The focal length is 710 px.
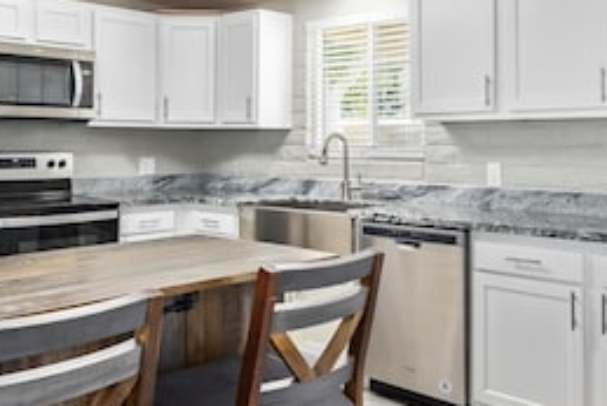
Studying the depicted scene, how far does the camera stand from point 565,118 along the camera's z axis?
3446mm

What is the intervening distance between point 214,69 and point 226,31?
0.28 meters

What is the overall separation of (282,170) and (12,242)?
78.5 inches

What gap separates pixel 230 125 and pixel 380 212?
1611mm

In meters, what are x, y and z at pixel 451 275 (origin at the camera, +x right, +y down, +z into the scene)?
(0.68, 0.32, 3.35)

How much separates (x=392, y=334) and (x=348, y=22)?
2141 millimetres

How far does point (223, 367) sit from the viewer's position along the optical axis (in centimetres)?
215

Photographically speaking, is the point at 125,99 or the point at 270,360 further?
the point at 125,99

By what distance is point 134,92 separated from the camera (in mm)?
4707

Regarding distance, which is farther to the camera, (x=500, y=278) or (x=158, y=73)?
(x=158, y=73)

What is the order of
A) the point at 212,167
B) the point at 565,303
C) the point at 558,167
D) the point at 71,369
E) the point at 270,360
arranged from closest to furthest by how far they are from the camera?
the point at 71,369 < the point at 270,360 < the point at 565,303 < the point at 558,167 < the point at 212,167

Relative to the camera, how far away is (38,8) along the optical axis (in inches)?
162

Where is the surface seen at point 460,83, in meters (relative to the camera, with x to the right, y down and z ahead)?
(0.81, -0.63, 3.65)

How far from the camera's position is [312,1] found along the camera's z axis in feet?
16.0

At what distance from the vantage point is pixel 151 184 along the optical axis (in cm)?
526

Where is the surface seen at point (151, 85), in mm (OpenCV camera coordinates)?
(-1057, -819, 4801)

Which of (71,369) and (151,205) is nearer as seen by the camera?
(71,369)

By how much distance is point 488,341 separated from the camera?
3.29 m

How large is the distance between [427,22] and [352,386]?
231cm

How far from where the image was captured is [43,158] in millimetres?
4434

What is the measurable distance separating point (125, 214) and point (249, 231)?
810 millimetres

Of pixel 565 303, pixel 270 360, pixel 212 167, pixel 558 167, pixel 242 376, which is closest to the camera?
pixel 242 376

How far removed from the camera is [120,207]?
4.33 m
